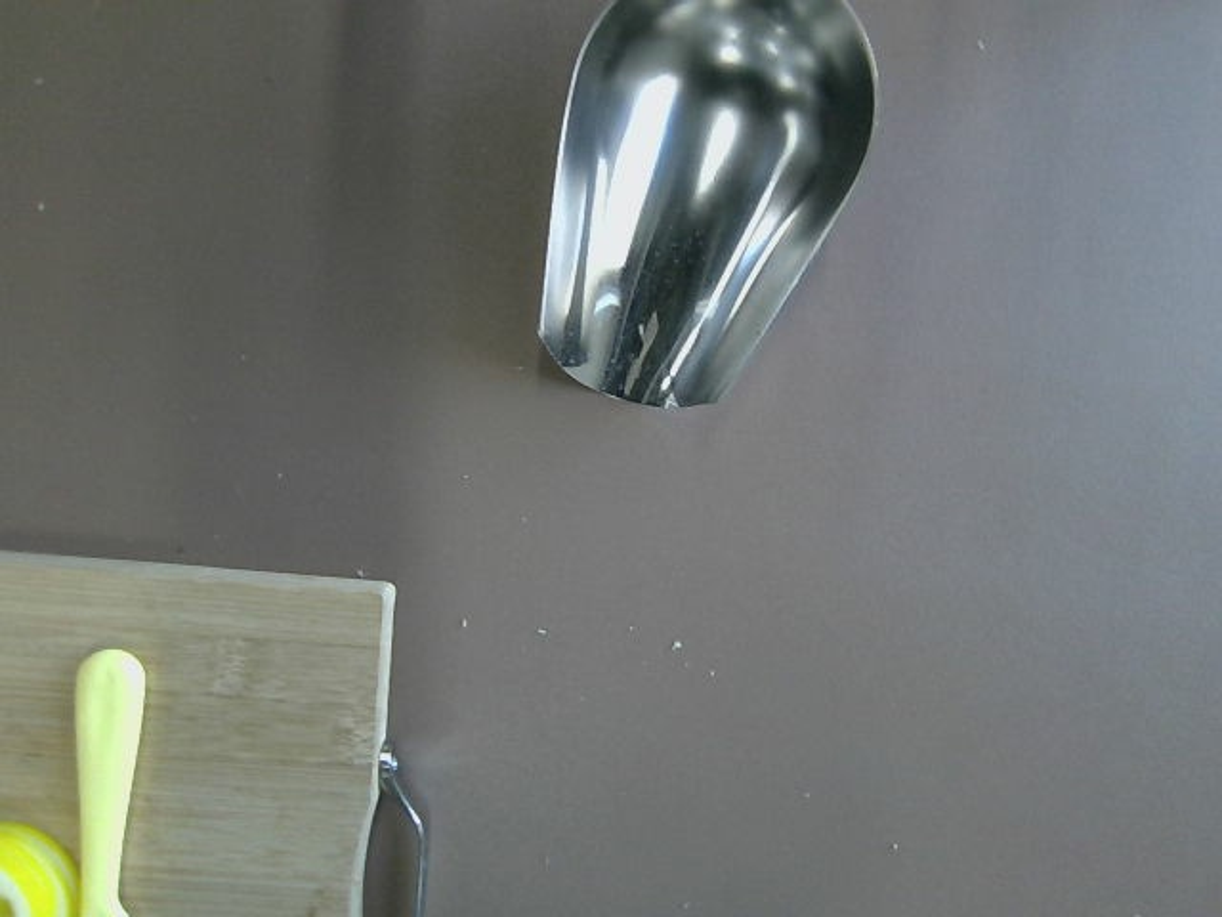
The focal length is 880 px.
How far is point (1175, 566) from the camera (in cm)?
34.3
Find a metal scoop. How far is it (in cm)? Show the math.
Location: (718, 119)
Endpoints: (556, 175), (834, 215)
Span in the image = sqrt((834 - 556)^2 + (215 - 175)^2) = 281 px
Physical span ≈ 9.4 cm
Depth = focal length * physical span / span in the image = 880 * 9.4 / 281 = 29.4 cm
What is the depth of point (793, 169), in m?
0.296
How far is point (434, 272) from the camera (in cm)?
31.6
